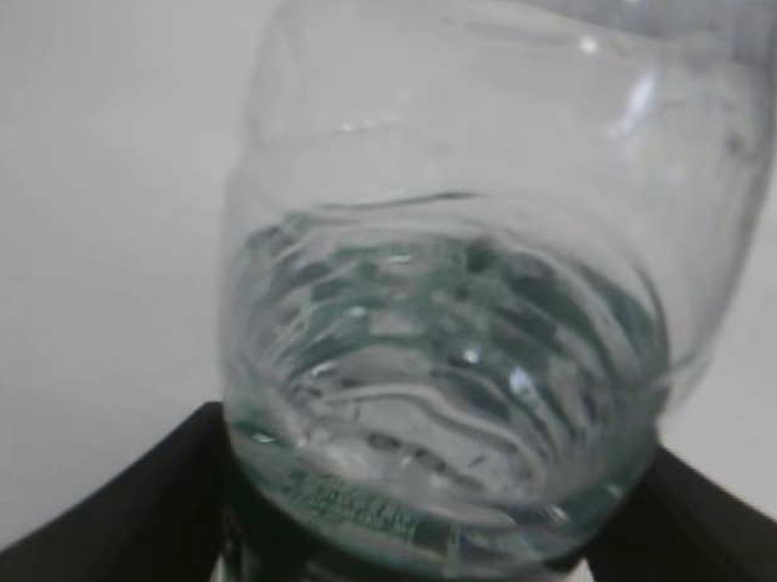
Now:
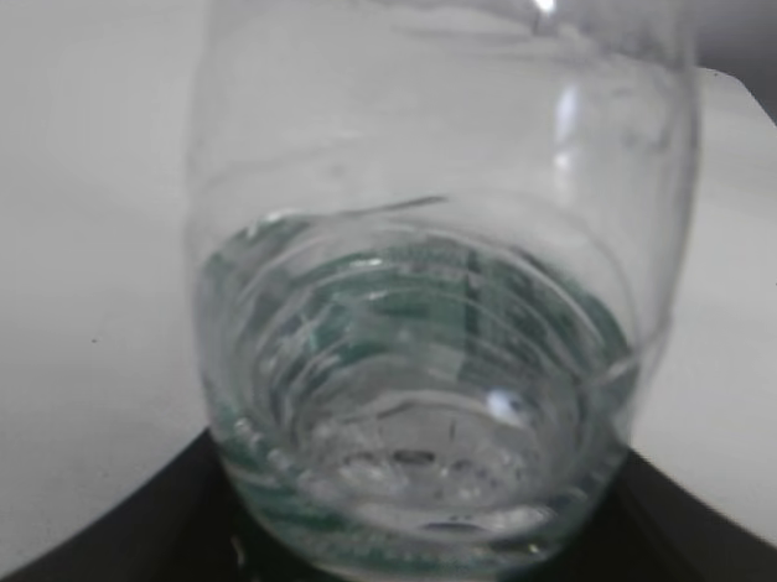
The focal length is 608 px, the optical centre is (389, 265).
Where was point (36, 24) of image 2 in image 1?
out of view
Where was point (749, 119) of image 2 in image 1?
out of view
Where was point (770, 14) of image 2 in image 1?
out of view
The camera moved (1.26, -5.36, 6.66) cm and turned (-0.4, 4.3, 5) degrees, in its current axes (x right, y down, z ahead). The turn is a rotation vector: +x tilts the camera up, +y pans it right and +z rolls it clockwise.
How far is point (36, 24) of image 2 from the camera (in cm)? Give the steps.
In image 1: out of view, so can't triangulate
Depth by eye ~ 37.1 cm
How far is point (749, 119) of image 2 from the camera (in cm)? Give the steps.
In image 1: out of view, so can't triangulate
Depth by eye ~ 42.3 cm
